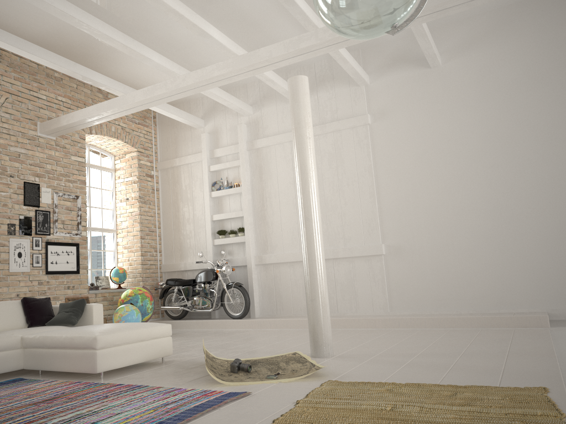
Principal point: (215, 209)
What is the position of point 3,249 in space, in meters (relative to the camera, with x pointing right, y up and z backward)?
(-3.18, -0.61, -7.40)

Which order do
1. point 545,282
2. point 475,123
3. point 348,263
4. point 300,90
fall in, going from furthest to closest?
1. point 348,263
2. point 475,123
3. point 545,282
4. point 300,90

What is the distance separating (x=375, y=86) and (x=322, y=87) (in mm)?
948

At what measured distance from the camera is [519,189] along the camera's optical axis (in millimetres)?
7202

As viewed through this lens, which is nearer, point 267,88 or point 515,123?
point 515,123

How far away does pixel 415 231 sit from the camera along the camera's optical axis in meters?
7.91

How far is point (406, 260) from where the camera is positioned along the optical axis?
7944 millimetres

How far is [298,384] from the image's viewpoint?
12.7ft

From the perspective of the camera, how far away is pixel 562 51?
708 cm

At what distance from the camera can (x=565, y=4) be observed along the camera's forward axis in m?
7.12

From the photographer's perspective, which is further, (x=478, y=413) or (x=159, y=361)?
(x=159, y=361)

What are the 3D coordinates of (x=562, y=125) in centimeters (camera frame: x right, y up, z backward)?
(493, 120, -699)

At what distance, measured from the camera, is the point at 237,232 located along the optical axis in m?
9.67

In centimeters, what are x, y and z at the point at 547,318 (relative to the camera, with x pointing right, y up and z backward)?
(431, -141, -639)

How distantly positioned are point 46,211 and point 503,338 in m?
6.78

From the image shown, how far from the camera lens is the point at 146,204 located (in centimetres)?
1038

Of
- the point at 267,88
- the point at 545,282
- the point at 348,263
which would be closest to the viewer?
the point at 545,282

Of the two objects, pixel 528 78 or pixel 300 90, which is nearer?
pixel 300 90

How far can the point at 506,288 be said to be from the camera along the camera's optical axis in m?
7.17

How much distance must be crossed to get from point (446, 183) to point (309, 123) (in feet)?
11.3

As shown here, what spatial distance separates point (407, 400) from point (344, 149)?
6.03 m

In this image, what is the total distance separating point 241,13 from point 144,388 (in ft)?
18.2

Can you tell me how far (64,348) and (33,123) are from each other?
466 centimetres
